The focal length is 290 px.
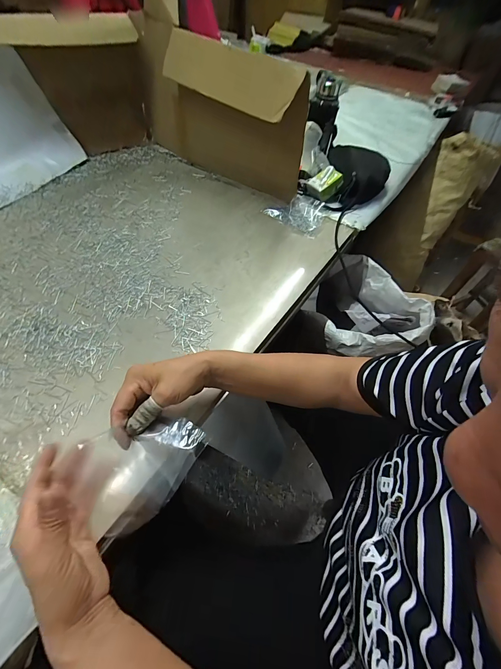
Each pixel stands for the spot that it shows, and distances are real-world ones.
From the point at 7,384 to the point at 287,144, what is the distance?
67.7 cm

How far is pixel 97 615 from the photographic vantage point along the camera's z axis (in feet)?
0.788

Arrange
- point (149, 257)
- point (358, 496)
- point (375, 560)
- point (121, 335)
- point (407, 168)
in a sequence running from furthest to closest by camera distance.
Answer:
point (407, 168) > point (149, 257) > point (121, 335) > point (358, 496) > point (375, 560)

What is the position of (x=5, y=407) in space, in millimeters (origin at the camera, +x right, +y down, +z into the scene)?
(-336, 100, 393)

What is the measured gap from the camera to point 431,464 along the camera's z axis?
25.5 centimetres

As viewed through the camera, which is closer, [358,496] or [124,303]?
[358,496]

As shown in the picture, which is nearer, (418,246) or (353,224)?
(353,224)

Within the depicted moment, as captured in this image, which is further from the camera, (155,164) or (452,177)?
(452,177)

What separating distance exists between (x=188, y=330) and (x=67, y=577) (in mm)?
324

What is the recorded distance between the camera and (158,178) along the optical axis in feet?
2.484

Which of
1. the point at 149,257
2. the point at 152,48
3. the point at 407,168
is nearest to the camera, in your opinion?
the point at 149,257

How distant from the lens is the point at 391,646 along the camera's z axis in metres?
0.216

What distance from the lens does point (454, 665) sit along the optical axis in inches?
6.88

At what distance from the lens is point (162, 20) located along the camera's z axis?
0.638 meters

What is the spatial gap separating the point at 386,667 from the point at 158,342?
1.403 feet

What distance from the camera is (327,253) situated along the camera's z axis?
2.049 feet

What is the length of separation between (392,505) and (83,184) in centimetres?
92.6

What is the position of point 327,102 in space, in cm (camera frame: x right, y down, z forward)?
(23.3, -70.4, 86.9)

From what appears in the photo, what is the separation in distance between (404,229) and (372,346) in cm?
102.4

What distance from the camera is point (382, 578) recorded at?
244 mm

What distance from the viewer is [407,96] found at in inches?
62.03

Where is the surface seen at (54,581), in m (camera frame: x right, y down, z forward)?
(-0.150, 0.188, 0.218)

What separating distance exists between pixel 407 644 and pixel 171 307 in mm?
476
